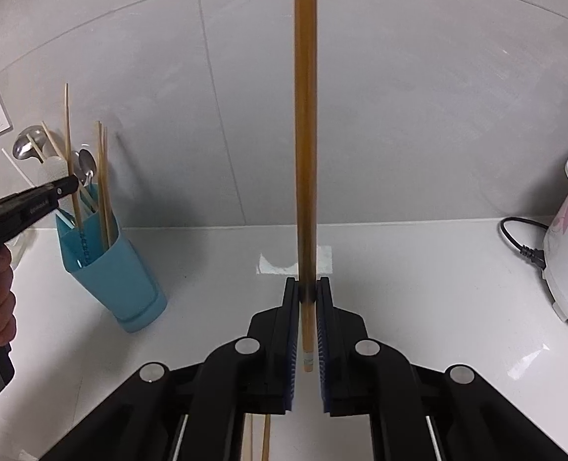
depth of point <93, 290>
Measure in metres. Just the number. 0.291
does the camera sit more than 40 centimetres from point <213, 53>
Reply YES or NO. NO
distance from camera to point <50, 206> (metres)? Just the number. 0.189
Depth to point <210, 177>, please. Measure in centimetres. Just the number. 40.1
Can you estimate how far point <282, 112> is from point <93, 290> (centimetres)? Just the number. 29.6
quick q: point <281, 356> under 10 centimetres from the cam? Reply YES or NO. YES
